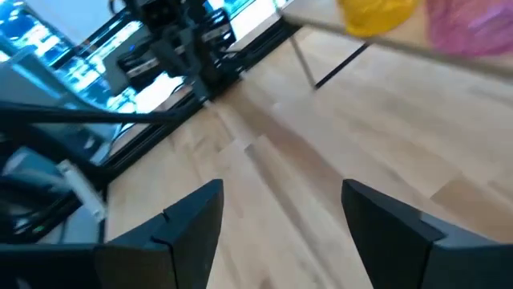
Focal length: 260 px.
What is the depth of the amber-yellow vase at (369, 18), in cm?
21.5
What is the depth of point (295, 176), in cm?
36.4
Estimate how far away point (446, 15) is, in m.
0.159
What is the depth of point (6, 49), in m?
2.558
